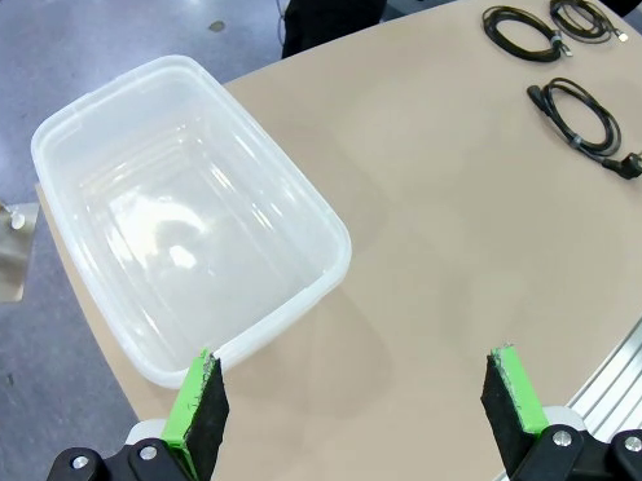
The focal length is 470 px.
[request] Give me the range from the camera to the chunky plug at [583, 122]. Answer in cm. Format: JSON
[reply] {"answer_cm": 66}
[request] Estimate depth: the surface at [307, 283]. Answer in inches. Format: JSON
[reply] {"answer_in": 20}
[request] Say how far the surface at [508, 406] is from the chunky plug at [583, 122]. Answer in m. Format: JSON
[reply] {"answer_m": 0.70}
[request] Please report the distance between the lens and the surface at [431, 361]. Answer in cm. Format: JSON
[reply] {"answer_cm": 47}
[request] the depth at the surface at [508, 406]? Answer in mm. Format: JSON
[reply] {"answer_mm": 114}
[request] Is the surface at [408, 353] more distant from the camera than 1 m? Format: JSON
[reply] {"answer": false}
